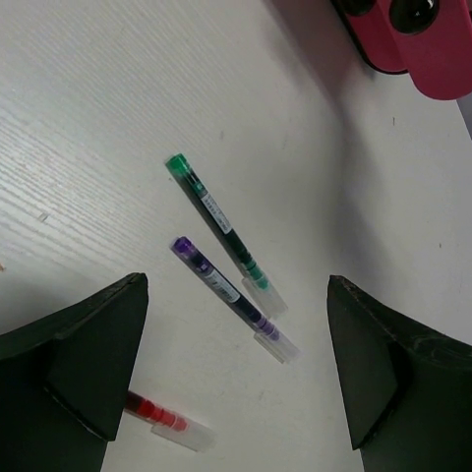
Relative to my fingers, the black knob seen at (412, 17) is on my right.
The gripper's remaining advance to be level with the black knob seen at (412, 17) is 18.2 centimeters.
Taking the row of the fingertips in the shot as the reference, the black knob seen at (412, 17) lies above it.
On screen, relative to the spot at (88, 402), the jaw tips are higher.
